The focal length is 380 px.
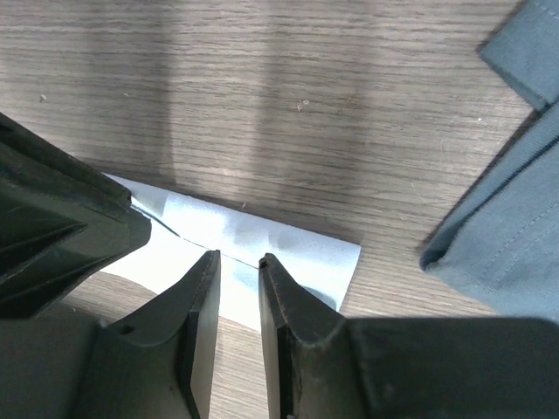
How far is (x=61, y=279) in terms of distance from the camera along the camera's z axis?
0.123 m

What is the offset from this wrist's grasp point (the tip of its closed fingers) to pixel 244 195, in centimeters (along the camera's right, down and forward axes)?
(0.3, -2.6, 0.6)

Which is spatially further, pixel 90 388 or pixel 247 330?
pixel 247 330

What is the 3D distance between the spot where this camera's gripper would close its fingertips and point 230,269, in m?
0.024

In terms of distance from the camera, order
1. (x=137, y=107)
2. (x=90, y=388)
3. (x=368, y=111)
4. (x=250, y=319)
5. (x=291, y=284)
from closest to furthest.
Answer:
1. (x=90, y=388)
2. (x=291, y=284)
3. (x=368, y=111)
4. (x=137, y=107)
5. (x=250, y=319)

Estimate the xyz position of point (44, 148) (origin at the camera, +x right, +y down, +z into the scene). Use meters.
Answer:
(-0.076, -0.020, 0.116)

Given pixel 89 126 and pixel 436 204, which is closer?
pixel 436 204

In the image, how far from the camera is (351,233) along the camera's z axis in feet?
0.491

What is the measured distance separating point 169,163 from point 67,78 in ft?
0.184

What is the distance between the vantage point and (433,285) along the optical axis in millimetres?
150

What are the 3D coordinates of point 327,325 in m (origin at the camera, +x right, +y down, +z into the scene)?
(0.010, 0.024, 0.078)

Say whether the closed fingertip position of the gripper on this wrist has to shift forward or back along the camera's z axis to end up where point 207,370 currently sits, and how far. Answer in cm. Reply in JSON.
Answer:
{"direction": "back", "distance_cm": 4.6}

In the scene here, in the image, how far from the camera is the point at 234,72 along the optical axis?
134mm

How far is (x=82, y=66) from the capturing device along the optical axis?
148 mm

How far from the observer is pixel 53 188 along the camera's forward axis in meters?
0.097

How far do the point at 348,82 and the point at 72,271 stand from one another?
114mm

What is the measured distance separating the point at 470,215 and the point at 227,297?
109 mm

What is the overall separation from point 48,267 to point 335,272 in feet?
0.345

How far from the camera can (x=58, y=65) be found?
0.150 metres

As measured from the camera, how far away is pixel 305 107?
0.133 m

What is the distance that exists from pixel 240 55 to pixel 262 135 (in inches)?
1.14

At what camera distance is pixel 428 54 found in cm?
11.7

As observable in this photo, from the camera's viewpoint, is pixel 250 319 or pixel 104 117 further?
pixel 250 319

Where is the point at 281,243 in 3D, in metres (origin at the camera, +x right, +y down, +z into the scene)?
(0.001, 0.014, 0.157)

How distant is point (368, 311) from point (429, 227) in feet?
0.153

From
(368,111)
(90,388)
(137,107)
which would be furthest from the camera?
(137,107)

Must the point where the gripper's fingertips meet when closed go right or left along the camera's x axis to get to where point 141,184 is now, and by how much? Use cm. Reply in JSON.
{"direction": "left", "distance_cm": 4.5}
